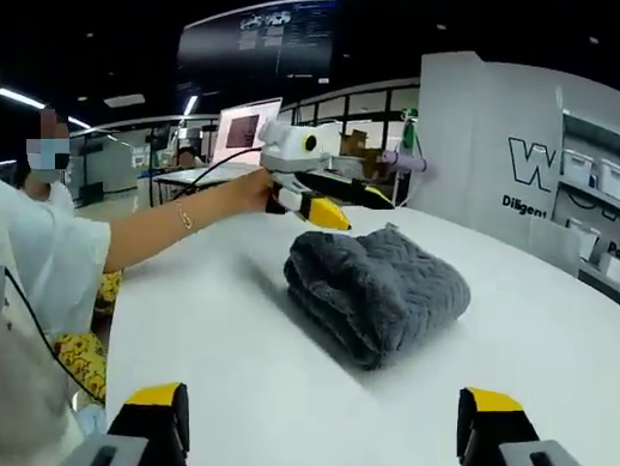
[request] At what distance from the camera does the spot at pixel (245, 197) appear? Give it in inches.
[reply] 13.7 in.
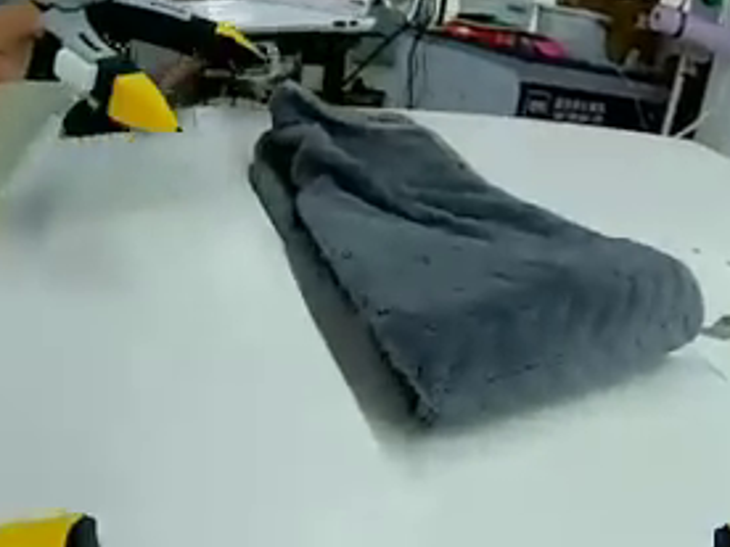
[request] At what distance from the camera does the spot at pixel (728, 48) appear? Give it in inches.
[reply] 75.0 in.
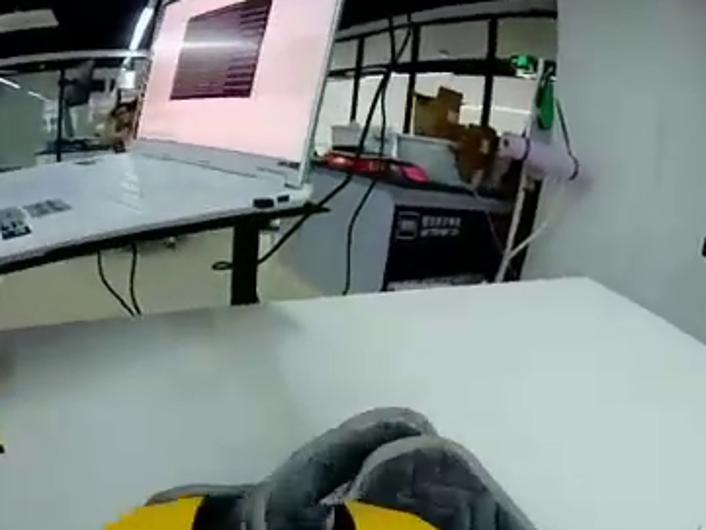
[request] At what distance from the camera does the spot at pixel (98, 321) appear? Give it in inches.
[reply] 12.9 in.
